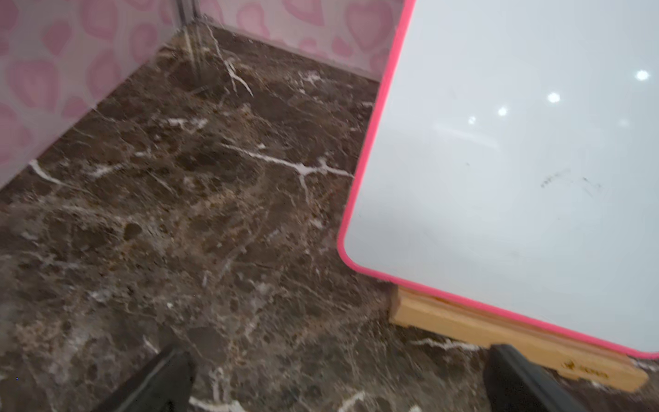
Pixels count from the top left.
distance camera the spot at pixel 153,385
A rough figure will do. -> Somewhere near 8 cm.
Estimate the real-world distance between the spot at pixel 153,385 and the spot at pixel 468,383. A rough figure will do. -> 27 cm or so.
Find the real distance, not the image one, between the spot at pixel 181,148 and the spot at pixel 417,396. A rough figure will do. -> My estimate is 33 cm.
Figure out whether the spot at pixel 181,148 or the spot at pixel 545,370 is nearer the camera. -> The spot at pixel 545,370 is nearer.
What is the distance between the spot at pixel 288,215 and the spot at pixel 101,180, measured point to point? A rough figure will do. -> approx 19 cm
